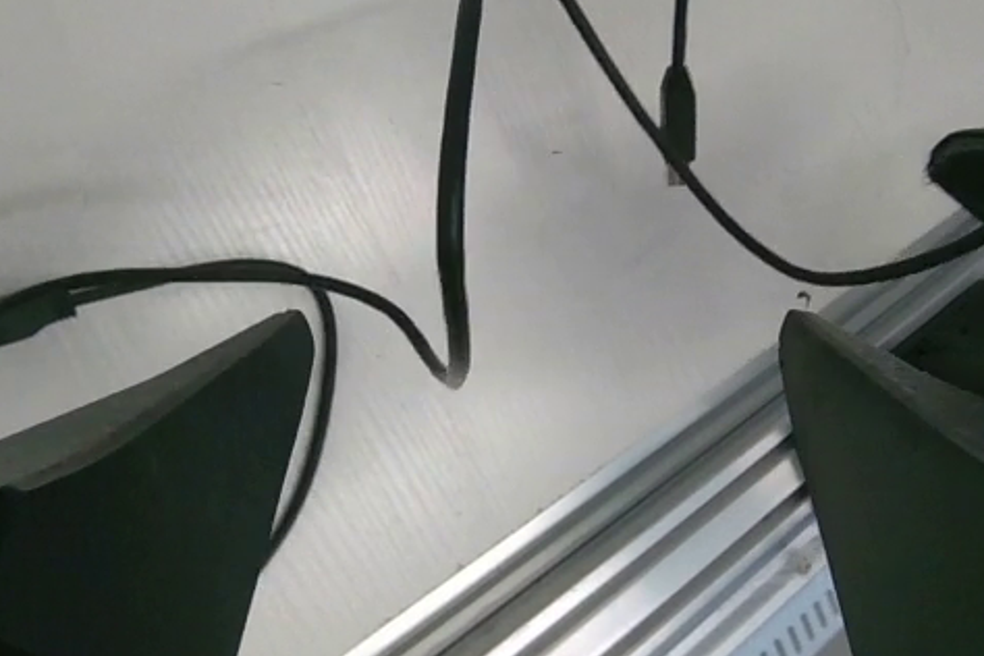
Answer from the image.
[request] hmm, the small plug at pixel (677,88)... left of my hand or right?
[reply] right
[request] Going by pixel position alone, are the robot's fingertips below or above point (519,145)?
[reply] below
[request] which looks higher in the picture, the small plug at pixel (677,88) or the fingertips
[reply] the small plug at pixel (677,88)
